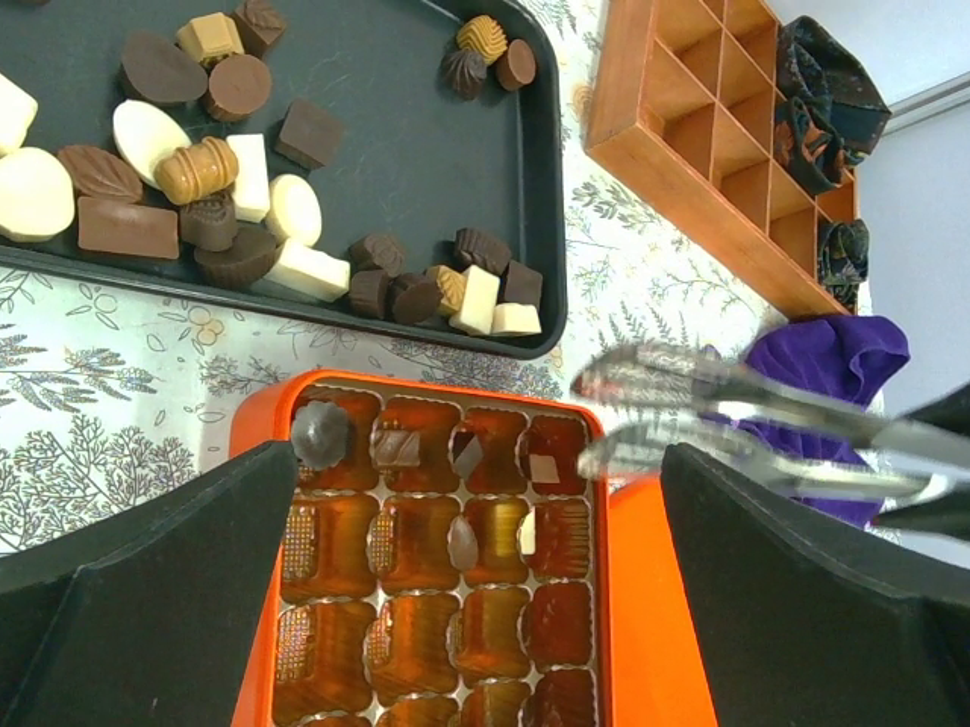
how far away is the orange box near (647, 667) from the camera in this shot
Answer: About 42 centimeters
How big is the sideways gap from the hand to the orange box near (647, 667), and which way?
Answer: 11 centimeters right
left shift needed to align gripper with the dark chocolate near (161, 76)? Reply YES or NO.
Answer: YES
The fern-printed table covering is to the right of the end effector, true? Reply YES or NO.
Answer: NO
